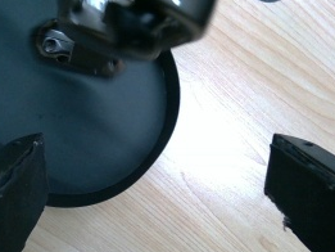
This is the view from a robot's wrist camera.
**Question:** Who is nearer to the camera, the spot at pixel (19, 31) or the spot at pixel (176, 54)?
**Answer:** The spot at pixel (19, 31).

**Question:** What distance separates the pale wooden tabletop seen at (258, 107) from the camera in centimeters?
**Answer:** 25 centimetres.

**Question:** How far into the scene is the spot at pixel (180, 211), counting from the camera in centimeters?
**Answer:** 23 centimetres.

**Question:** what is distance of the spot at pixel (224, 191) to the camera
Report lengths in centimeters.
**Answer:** 24 centimetres.

